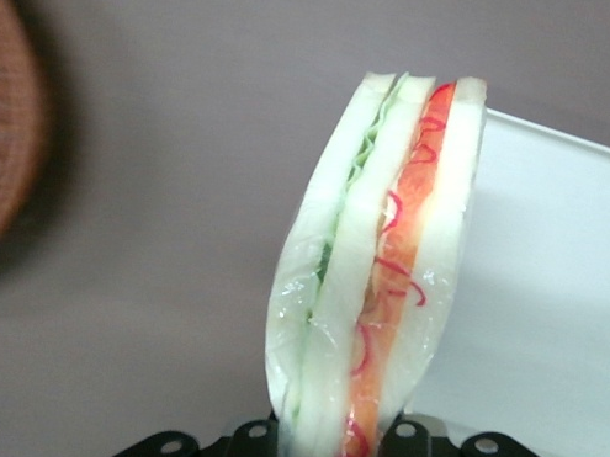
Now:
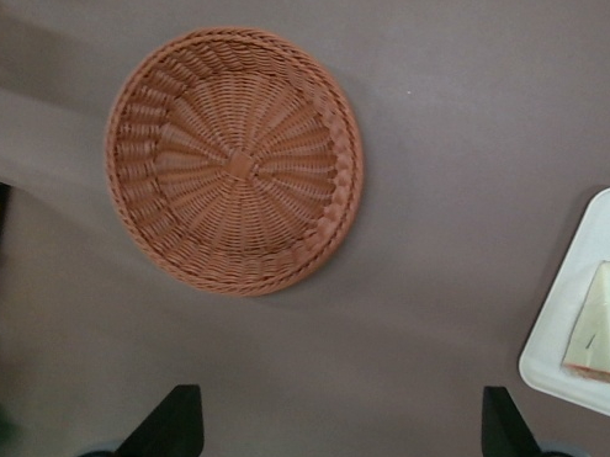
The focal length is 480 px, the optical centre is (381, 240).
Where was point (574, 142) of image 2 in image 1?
[391, 38]
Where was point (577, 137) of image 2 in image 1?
[394, 30]
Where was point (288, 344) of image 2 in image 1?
[7, 373]
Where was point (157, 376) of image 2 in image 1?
out of view
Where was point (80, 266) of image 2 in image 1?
out of view
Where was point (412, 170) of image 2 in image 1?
[152, 98]
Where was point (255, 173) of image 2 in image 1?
out of view
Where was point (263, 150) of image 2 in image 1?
out of view
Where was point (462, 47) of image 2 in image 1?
out of view
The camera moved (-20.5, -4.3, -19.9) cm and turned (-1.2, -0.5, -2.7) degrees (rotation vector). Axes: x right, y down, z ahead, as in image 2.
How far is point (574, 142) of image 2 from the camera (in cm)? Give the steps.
In image 1: (391, 38)
Lens distortion: small
Without the rotation = (391, 38) rotated by (1.2, 0.5, 2.7) degrees = (405, 27)
Parallax in x = 405 - 574 = -169 px
Pixels from centre = 405 - 381 = 24 px
Depth = (focal length · move right - pixels from centre · move ahead) / parallax = (480 · (-20.5) - 24 · (-19.9)) / (-169) = (-9840 - (-477.6)) / (-169) = -9362.4 / (-169) = 55.4 cm
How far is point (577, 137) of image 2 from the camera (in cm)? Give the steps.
In image 1: (394, 30)
Lens distortion: small
Without the rotation = (394, 30) rotated by (1.2, 0.5, 2.7) degrees = (409, 19)
Parallax in x = 409 - 577 = -168 px
Pixels from centre = 409 - 381 = 28 px
Depth = (focal length · move right - pixels from centre · move ahead) / parallax = (480 · (-20.5) - 28 · (-19.9)) / (-168) = (-9840 - (-557.2)) / (-168) = -9282.8 / (-168) = 55.3 cm
